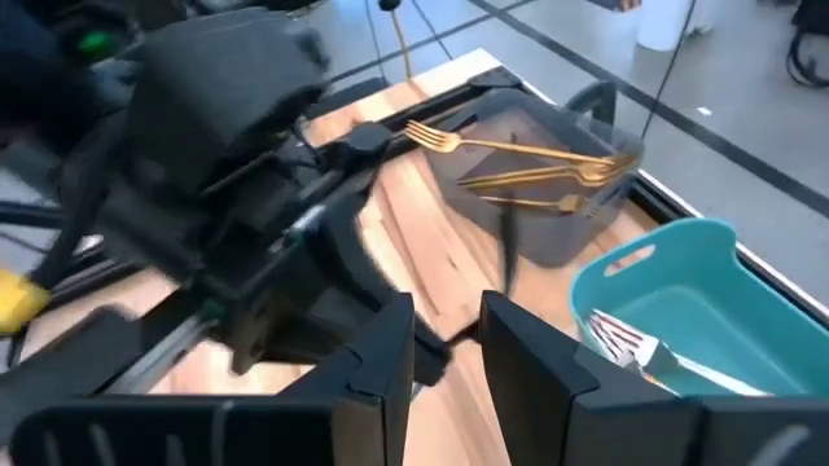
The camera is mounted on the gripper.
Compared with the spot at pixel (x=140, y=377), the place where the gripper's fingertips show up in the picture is higher.
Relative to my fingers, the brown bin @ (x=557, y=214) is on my right.
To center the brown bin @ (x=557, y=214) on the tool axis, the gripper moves 13.3 cm to the right and 7.0 cm down.
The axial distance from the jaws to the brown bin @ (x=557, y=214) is 29.8 cm.
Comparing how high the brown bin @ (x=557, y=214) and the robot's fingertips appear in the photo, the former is higher.
